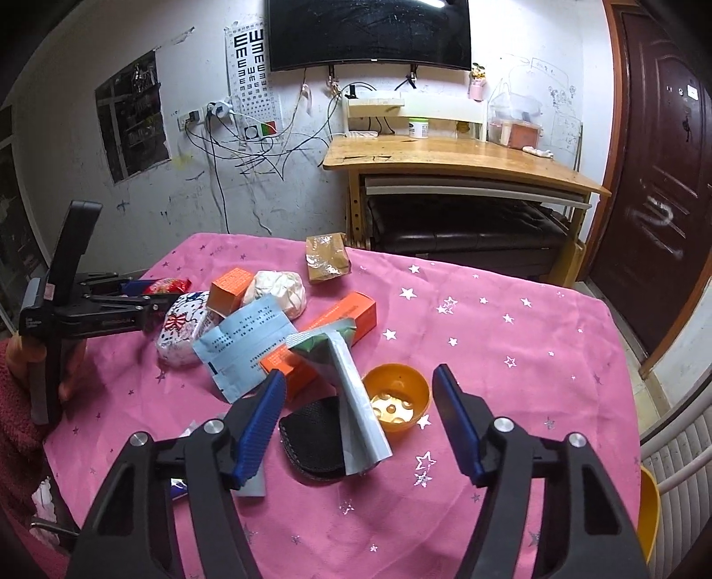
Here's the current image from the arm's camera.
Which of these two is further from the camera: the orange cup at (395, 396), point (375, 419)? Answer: Between the orange cup at (395, 396) and point (375, 419), the object deeper in the scene is the orange cup at (395, 396).
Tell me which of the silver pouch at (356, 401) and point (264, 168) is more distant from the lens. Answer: Depth comparison of the silver pouch at (356, 401) and point (264, 168): the farther is point (264, 168).
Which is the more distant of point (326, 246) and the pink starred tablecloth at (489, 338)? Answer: Of point (326, 246) and the pink starred tablecloth at (489, 338), the more remote from the camera is point (326, 246).
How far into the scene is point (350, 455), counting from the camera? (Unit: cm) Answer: Relative to the camera, point (350, 455) sits at a depth of 11.4 cm.
